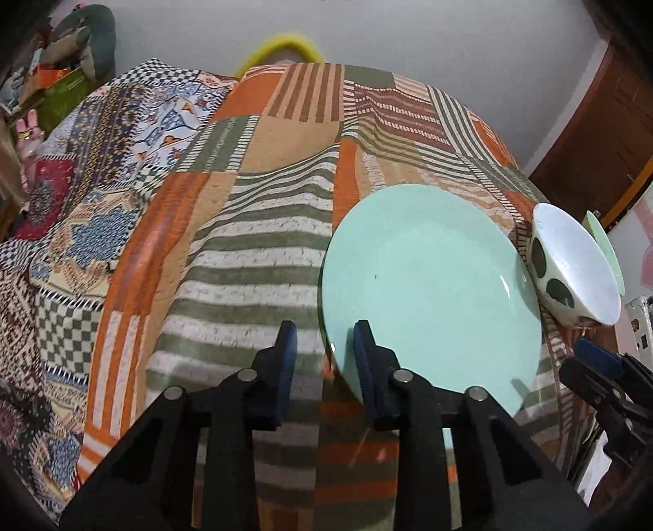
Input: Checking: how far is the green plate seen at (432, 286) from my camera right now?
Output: 0.152 meters
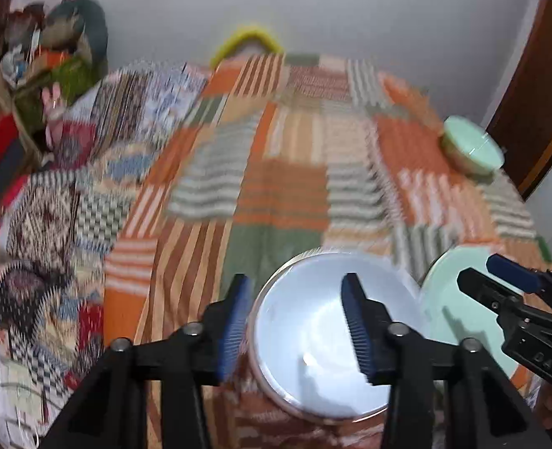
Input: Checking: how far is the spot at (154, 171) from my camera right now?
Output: 0.436 meters
